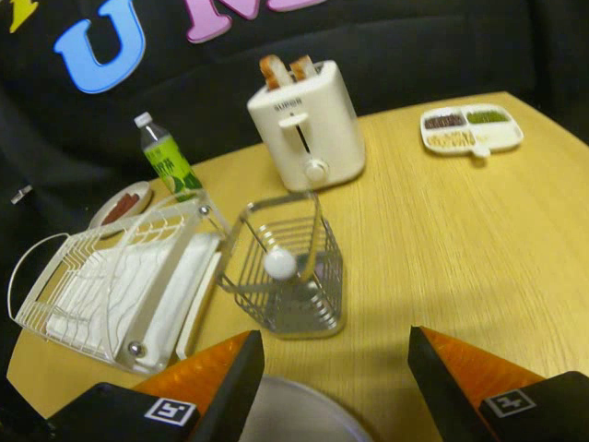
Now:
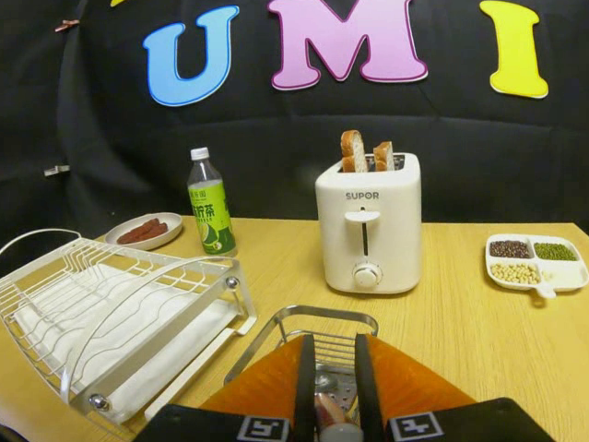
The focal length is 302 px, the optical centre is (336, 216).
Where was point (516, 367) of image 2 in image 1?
[469, 224]
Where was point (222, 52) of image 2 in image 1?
[133, 29]
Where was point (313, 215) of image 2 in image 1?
[257, 136]
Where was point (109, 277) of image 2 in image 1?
[105, 258]
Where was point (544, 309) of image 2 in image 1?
[485, 168]
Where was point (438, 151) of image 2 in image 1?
[358, 54]
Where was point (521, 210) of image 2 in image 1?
[455, 94]
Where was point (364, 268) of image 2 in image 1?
[311, 164]
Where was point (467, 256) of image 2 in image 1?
[405, 136]
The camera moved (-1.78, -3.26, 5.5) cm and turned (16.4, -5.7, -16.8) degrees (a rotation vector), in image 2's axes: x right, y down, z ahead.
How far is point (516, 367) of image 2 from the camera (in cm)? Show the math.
In image 1: (469, 224)
Lens distortion: too large to triangulate
Estimated depth ≈ 21.1 cm
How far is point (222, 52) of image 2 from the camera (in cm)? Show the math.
In image 1: (133, 29)
Lens distortion: too large to triangulate
Estimated depth ≈ 58.3 cm
